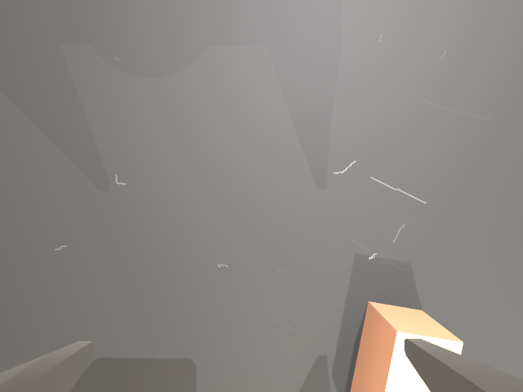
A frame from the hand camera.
Please verify whether the lens is less than 390 millimeters from the block at pixel 387,348.

yes

At what distance from the camera does point 118,341 appear? Use mm.

approx. 187 millimeters

If I drew a straight line from the block at pixel 387,348 to point 171,188, how long would it be? Use mm.

approx. 122 millimeters

From the viewpoint of this shot, is point 22,114 under 300 millimeters away?

yes

Compute the depth of point 171,188 in camera coordinates. Use mm.

approx. 184 millimeters

What's the distance to point 204,28 from the camera position? Use mm.

approx. 180 millimeters

What depth does the camera see point 297,262 at? Use mm.

approx. 188 millimeters

